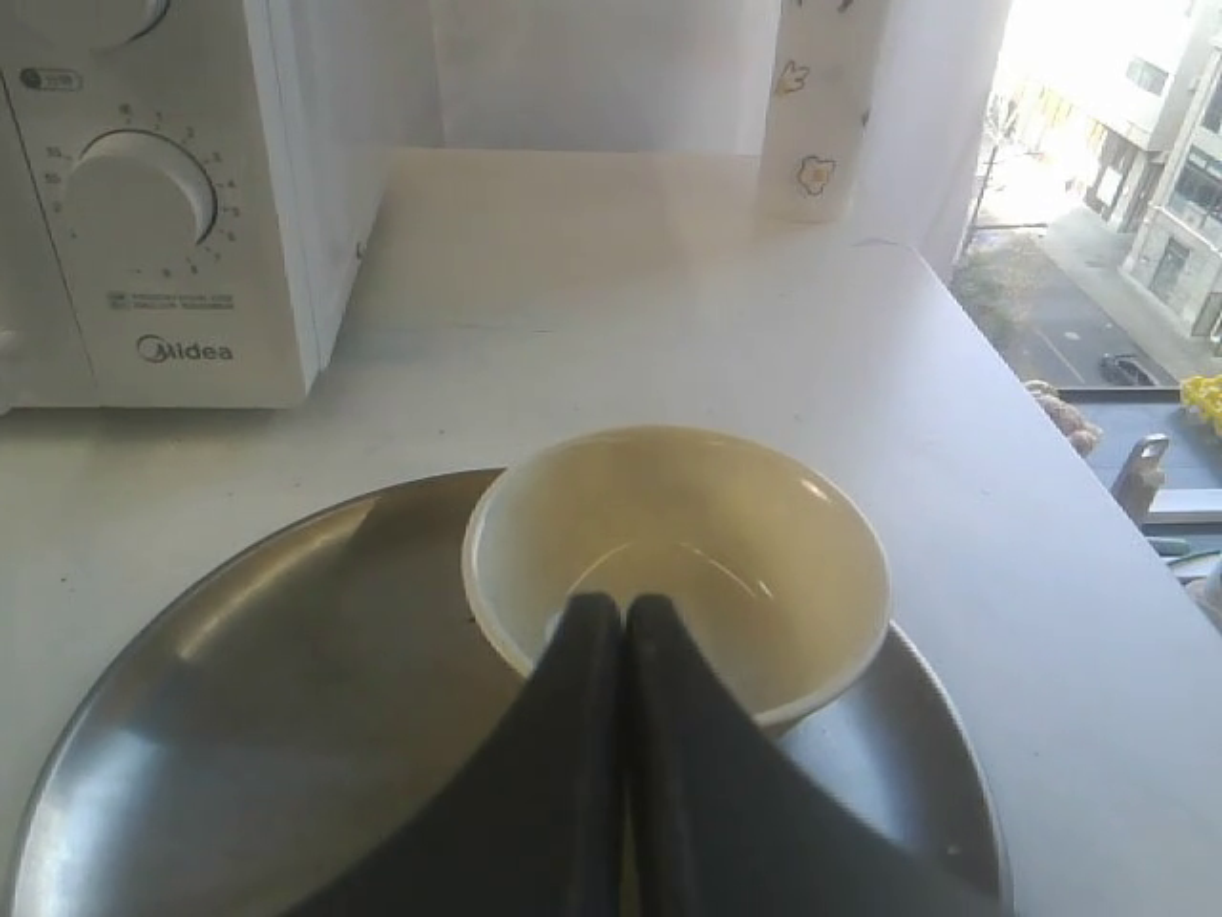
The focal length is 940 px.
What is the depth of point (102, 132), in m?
0.311
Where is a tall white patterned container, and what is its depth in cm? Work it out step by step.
Position in the image: (825, 107)
Opposite edges: (770, 101), (868, 115)
Size in the image = √((868 − 770)² + (115 − 101)²) = 99 px
Real size ≈ 5.8 cm
Distance = focal length × real size ÷ size in the image = 940 × 5.8 ÷ 99 = 55.1 cm
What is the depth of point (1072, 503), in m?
0.387
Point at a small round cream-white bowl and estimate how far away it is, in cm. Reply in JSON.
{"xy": [680, 566], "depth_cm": 31.8}
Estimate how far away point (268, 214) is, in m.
0.337
